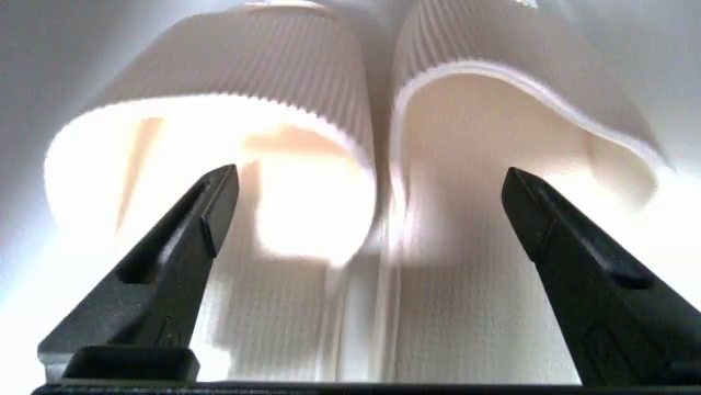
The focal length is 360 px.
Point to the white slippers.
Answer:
[274,99]

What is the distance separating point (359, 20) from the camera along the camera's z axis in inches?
9.77
